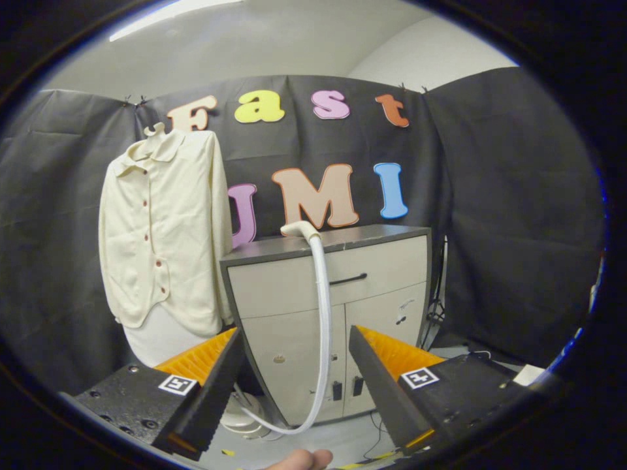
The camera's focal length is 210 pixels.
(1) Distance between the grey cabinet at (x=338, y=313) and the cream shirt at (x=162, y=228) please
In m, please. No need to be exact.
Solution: 0.49 m.
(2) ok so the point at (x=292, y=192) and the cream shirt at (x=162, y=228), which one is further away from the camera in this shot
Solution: The point at (x=292, y=192).
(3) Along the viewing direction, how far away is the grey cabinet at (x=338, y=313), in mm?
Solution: 476 mm.
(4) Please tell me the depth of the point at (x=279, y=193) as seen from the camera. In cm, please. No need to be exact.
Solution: 84 cm.
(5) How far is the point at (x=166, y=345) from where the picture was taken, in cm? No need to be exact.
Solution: 39 cm.
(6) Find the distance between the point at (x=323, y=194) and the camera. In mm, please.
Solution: 879 mm.
